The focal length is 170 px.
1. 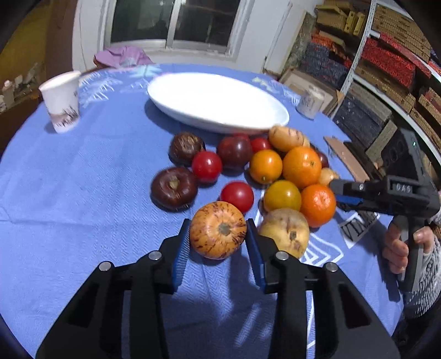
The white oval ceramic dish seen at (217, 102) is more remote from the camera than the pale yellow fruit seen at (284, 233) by 19 centimetres.
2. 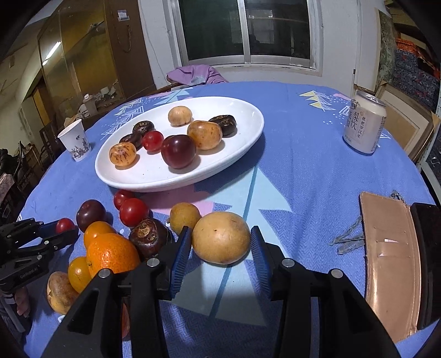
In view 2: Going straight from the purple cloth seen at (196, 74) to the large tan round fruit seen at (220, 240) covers 111 centimetres.
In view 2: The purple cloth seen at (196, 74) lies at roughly 90 centimetres from the camera.
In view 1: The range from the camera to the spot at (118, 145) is 18 centimetres.
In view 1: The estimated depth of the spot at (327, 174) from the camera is 17 centimetres.
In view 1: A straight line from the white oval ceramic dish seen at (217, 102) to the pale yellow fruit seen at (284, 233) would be 27 centimetres long.
